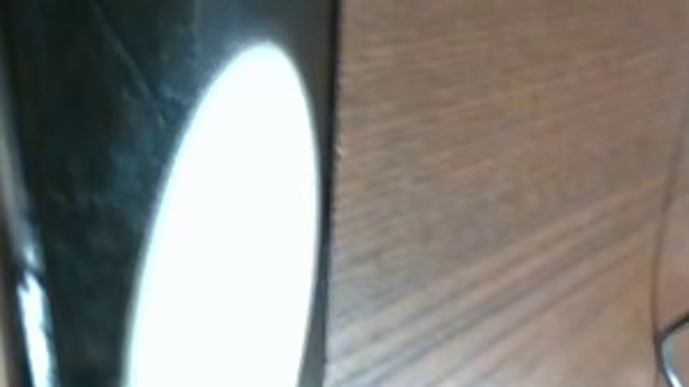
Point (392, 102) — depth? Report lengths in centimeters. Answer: Approximately 13.1 cm.
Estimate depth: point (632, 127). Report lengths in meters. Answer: The depth is 0.239 m.
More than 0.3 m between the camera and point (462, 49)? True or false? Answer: false
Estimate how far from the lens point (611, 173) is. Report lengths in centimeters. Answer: That's 23.4 cm.
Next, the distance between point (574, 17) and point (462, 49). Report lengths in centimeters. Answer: That's roughly 5.0 cm.
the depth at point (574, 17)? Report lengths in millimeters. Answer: Somewhere near 184 mm.
